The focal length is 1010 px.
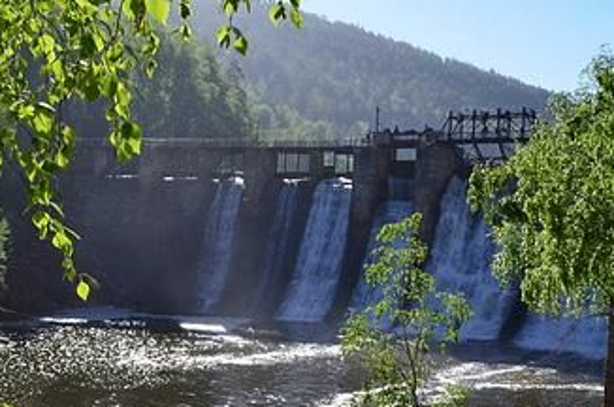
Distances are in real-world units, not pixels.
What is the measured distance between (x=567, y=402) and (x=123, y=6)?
93.8ft

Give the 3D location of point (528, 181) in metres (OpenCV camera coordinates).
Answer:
(3.61, -0.35, 16.84)

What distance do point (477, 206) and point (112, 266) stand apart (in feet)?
146

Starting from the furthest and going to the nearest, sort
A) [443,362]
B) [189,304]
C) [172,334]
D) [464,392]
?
[189,304] → [172,334] → [443,362] → [464,392]

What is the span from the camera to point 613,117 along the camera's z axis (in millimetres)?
15071

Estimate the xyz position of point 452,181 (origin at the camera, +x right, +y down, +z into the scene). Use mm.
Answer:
(6980, -1019, 49070)

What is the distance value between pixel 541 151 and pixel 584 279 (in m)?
2.72

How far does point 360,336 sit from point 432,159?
35488 mm

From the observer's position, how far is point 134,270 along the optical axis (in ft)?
196

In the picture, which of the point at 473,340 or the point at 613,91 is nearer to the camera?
the point at 613,91

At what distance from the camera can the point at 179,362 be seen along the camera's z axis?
3729cm

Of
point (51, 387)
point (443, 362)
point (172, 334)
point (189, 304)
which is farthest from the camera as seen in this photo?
point (189, 304)

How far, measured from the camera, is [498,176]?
60.6ft

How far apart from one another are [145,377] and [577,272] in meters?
21.3

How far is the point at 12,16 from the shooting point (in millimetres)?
4195

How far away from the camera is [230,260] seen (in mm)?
56528

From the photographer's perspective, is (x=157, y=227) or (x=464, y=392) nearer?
(x=464, y=392)

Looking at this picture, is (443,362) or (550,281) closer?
(550,281)

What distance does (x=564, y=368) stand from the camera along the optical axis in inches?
1455

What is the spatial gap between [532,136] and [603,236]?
4.84 meters

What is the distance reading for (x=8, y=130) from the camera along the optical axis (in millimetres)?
3880

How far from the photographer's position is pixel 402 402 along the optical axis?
546 inches

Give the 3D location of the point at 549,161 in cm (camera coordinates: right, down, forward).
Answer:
(381, -66, 1624)
